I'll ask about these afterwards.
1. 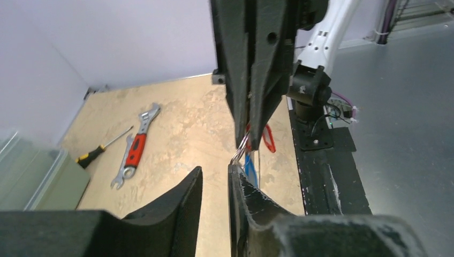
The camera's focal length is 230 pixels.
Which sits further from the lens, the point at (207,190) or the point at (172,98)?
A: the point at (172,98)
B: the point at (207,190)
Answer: A
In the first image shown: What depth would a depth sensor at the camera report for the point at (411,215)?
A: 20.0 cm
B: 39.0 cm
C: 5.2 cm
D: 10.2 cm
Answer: B
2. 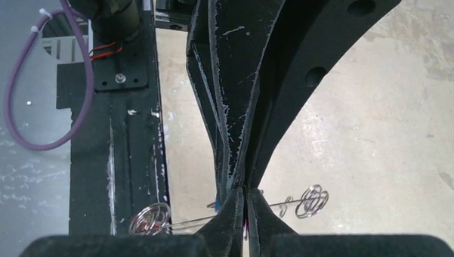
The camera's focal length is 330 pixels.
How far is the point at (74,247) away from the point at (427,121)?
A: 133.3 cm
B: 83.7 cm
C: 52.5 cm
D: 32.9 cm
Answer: C
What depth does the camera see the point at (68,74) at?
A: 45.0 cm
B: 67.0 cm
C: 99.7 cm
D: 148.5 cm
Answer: A
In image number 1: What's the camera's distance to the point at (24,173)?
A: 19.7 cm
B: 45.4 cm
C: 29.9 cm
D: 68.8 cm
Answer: B
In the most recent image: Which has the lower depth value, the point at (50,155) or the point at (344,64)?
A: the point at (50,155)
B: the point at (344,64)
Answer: A
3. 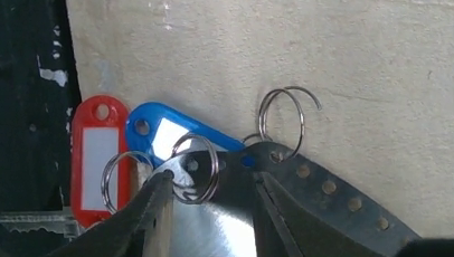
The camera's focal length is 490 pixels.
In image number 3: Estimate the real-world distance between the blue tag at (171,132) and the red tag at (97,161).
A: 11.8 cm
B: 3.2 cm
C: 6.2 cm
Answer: B
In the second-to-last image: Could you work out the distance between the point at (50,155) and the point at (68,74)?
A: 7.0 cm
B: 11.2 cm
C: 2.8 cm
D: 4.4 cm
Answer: B
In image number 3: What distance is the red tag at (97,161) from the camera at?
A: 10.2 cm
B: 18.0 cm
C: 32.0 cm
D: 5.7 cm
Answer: B
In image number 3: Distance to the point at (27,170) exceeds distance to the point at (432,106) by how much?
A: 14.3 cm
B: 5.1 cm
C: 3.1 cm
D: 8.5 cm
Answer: C
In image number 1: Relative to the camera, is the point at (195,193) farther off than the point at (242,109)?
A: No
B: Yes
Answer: A
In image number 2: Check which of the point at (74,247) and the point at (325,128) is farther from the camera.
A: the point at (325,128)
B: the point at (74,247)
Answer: A
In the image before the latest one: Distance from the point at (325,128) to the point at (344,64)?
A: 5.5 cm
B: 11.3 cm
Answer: B
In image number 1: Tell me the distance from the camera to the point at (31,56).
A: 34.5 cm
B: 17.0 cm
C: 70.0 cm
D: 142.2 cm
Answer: C
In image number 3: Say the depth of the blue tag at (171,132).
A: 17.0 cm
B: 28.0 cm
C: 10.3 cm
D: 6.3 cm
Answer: A
